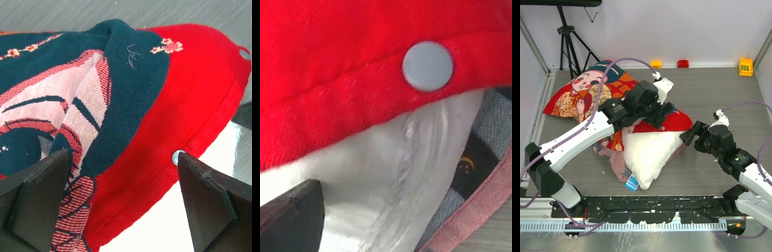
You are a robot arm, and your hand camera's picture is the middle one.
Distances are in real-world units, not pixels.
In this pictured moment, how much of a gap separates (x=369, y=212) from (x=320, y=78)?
0.197 feet

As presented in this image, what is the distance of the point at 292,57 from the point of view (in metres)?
0.121

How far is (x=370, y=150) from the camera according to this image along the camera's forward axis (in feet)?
0.464

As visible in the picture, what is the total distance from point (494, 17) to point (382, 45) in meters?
0.035

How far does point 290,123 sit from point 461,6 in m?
0.058

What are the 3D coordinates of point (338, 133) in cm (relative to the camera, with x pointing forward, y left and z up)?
(12.0, 1.2, -0.2)

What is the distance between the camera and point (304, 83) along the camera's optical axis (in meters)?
0.121

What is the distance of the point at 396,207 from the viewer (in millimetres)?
160

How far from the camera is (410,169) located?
15.0 centimetres

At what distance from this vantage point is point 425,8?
119mm

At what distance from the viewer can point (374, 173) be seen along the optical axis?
147 millimetres

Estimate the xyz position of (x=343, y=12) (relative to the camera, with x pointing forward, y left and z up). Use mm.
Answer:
(119, 11, 31)

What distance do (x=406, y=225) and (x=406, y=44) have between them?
0.263 ft

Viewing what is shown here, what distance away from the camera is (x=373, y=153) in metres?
0.142

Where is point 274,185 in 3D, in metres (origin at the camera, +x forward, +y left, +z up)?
(0.149, 0.037, -0.020)

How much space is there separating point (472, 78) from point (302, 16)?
0.049 metres

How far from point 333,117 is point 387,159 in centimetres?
3.2

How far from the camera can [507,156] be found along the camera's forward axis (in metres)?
0.255
